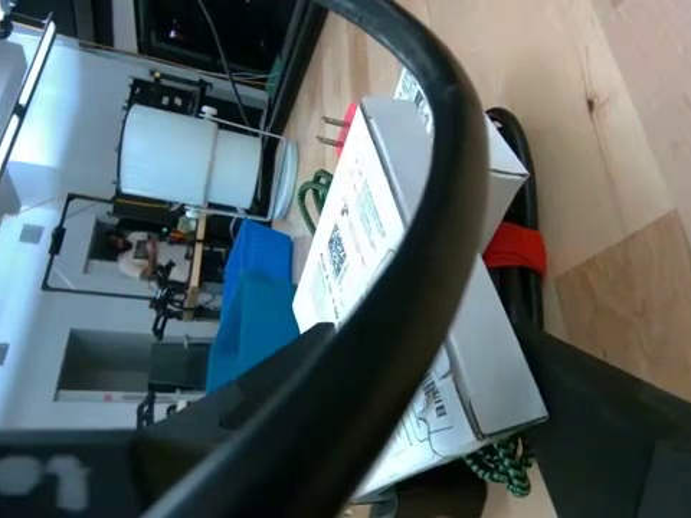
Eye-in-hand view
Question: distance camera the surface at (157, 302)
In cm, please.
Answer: 364.4 cm.

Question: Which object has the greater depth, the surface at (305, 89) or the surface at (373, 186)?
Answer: The surface at (305, 89).

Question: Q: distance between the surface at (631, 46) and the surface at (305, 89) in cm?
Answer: 50.8 cm.

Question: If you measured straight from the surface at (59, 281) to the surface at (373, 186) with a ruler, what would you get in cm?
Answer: 429.2 cm.

